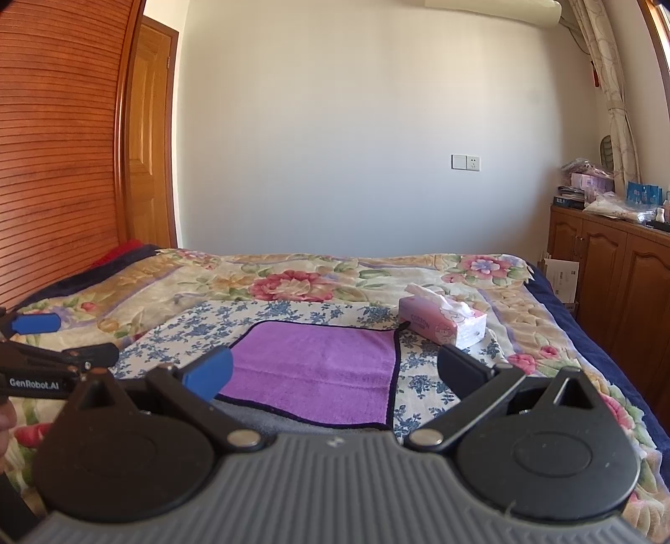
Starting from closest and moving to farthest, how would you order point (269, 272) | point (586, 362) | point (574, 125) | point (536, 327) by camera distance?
point (586, 362), point (536, 327), point (269, 272), point (574, 125)

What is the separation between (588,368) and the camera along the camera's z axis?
1.397 ft

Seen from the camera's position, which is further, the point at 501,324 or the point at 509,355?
the point at 501,324

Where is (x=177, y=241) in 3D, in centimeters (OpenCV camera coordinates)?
(-117.1, -24.7, 205.8)

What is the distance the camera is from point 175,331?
1.908 feet

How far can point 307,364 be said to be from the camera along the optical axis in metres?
0.470

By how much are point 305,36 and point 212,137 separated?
3.051 feet

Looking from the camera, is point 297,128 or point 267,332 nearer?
point 267,332

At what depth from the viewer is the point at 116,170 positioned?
91.7 centimetres

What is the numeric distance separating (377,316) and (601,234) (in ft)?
4.049

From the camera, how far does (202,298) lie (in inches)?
31.88

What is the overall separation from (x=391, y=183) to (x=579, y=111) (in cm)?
142.3

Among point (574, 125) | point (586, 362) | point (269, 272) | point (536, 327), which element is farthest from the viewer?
point (574, 125)

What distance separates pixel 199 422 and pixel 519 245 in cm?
201.1

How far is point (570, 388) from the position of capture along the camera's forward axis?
0.228 ft

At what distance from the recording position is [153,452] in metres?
0.045

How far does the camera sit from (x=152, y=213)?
1.787 meters

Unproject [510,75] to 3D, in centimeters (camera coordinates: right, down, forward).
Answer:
(107.4, -123.3, 139.7)

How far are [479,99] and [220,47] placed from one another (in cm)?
177.6

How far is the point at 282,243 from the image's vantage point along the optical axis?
197.5 cm

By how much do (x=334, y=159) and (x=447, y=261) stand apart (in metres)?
1.049

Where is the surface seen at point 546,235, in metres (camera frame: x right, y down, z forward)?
(1.321, -0.249, 1.624)
